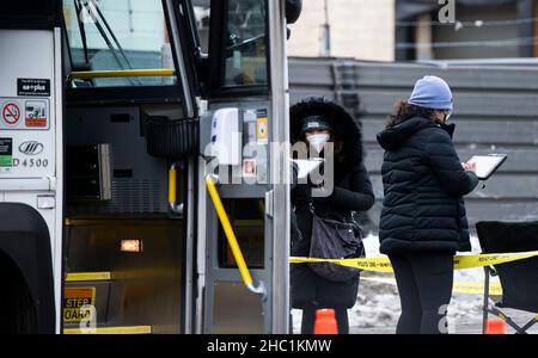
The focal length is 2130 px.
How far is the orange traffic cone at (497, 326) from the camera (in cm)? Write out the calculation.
Opposite edges: (485, 326), (506, 326)
Actual size ≈ 9.4 cm
Size in the image = 506 − 485 = 21 px
Distance from the camera = focal length × actual size ÷ size in the image = 2130 × 9.4 ÷ 21 = 953.4 cm
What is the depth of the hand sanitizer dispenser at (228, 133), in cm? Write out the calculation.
Opposite edges: (227, 107), (226, 165)
Actual size ≈ 27.3 cm
Size in the image = √((227 − 226)² + (165 − 107)²) = 58 px
Distance from the camera = focal length × actual size ÷ size in the image = 2130 × 27.3 ÷ 58 = 1002.6 cm
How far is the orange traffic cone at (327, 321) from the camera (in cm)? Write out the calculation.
Opposite edges: (325, 308), (325, 334)
Actual size ≈ 11.9 cm
Size in the image = 334 − 308 = 26 px
Distance from the camera = focal length × actual size ÷ size in the image = 2130 × 11.9 ÷ 26 = 974.9 cm
